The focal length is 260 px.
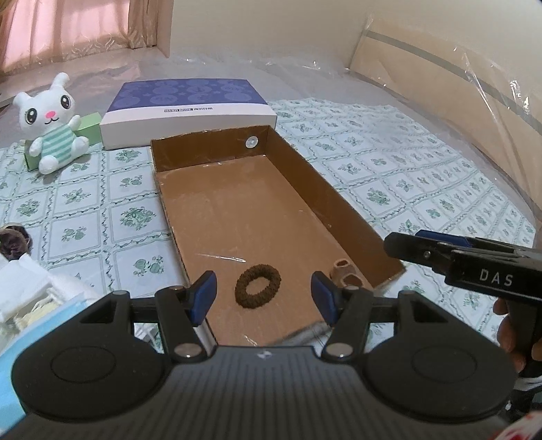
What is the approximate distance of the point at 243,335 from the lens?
0.24 metres

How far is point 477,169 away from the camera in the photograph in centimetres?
74.6

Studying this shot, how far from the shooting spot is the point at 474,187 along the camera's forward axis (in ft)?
2.05

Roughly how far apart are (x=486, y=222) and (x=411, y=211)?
11.69 inches

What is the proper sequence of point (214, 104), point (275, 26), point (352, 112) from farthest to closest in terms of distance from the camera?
point (275, 26)
point (352, 112)
point (214, 104)

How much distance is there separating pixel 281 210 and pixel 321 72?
114.5cm

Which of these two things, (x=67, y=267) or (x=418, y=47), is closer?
(x=67, y=267)

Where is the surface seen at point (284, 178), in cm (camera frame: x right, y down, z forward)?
(2.3, -7.1, 44.2)

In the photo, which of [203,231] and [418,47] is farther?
[418,47]

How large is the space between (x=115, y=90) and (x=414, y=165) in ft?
3.00

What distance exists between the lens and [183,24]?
92.6 cm

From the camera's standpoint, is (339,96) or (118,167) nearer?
(118,167)

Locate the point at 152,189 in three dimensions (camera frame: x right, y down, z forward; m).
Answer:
(-0.185, -0.047, 0.371)

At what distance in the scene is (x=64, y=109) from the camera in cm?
32.3

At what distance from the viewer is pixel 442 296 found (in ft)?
1.03

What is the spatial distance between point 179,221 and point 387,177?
42.3cm

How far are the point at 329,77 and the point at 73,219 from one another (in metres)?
1.26

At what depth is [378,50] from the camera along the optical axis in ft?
4.32

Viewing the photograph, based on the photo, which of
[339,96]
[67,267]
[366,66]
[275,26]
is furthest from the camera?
[366,66]

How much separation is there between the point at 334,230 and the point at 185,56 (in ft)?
3.83

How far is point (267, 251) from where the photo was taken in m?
0.33

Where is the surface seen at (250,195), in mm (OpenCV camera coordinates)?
(-32, -38, 398)

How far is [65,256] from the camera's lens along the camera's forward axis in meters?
0.25
